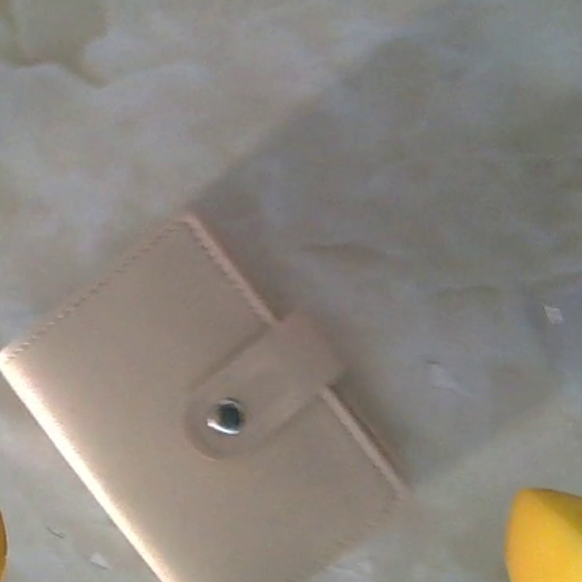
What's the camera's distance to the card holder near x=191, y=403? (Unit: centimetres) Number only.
16.9
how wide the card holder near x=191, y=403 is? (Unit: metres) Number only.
0.078
